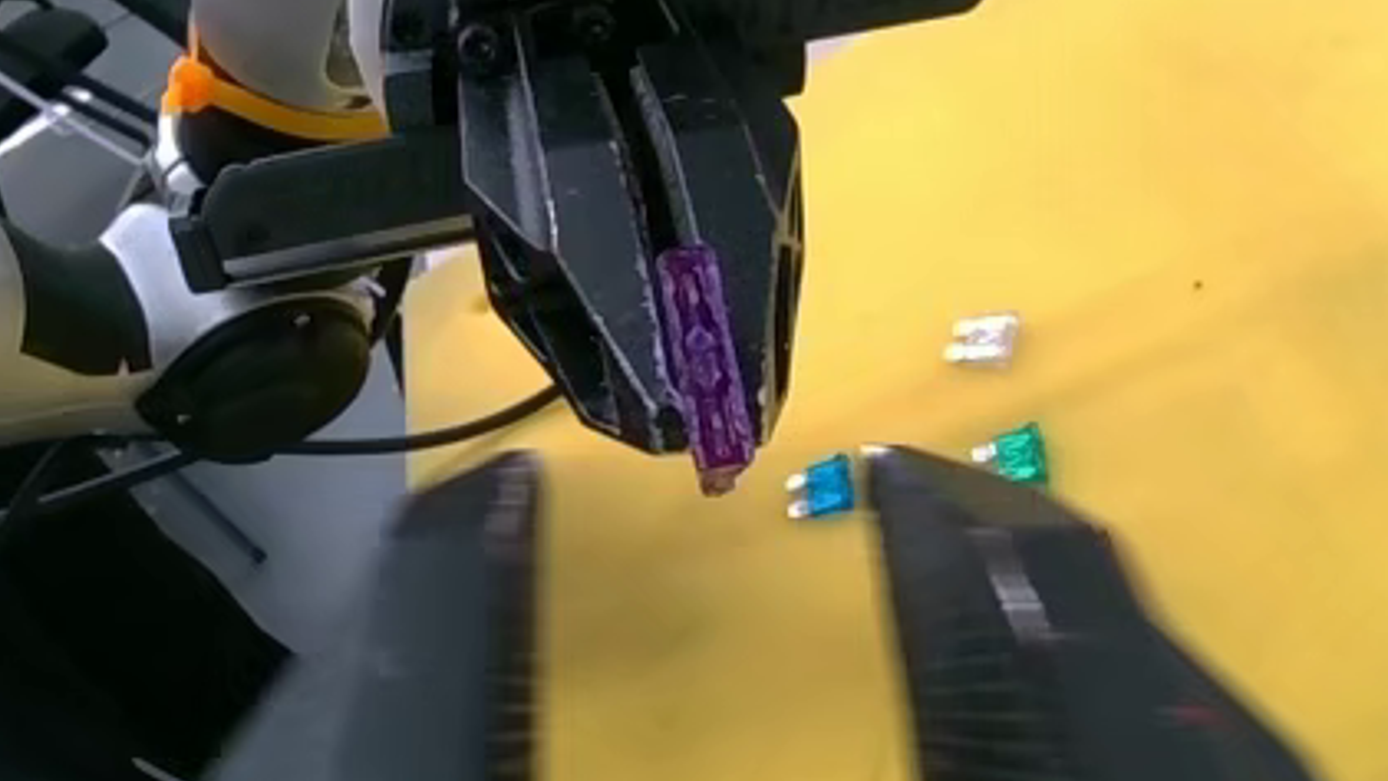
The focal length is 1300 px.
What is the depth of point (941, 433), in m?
0.367
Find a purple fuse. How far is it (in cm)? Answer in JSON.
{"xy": [690, 275], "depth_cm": 11.7}
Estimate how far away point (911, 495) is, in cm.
9.1
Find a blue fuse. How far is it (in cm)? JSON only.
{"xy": [822, 489], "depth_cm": 36.7}
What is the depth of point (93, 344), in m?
0.358
